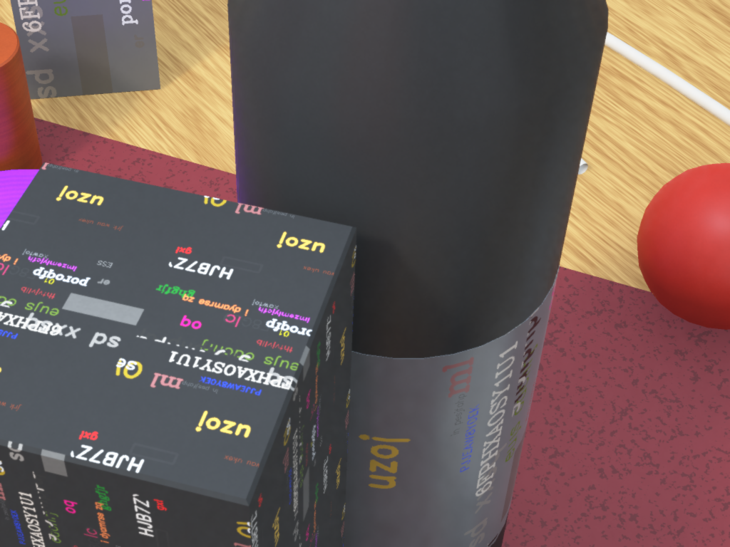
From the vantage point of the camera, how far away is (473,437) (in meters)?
0.36

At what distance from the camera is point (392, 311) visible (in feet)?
1.03

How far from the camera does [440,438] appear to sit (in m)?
0.35

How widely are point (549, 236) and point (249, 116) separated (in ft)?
0.26

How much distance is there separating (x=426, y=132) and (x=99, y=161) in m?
0.36

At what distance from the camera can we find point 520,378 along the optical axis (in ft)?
1.17

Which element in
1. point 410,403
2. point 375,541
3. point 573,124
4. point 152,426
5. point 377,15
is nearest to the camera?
point 152,426

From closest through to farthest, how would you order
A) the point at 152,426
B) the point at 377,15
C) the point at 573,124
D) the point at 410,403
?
the point at 152,426, the point at 377,15, the point at 573,124, the point at 410,403

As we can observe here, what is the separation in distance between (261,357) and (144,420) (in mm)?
27

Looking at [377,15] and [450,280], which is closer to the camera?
[377,15]

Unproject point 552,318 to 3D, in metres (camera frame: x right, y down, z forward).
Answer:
(0.079, 0.019, 0.546)

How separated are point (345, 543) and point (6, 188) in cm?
26.1

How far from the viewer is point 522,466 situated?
1.618 feet

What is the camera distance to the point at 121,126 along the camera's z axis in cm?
62.6

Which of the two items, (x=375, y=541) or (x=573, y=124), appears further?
(x=375, y=541)

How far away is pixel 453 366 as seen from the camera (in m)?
0.33

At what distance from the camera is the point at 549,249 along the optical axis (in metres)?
0.32

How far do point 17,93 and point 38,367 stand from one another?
0.33 meters

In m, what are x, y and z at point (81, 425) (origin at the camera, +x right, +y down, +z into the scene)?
(-0.053, 0.029, 0.243)

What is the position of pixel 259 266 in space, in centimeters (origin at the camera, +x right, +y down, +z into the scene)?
(-2.2, -0.2, 27.4)

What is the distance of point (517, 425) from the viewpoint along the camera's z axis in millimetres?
377

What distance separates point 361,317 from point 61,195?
7.8 cm

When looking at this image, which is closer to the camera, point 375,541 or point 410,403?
point 410,403
